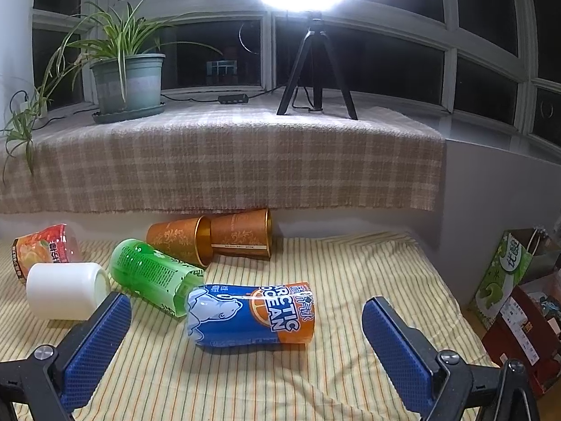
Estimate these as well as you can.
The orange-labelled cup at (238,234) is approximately 8.6 cm in width.
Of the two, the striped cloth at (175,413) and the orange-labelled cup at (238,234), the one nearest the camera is the striped cloth.
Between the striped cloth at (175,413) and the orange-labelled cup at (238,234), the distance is 25.0 cm.
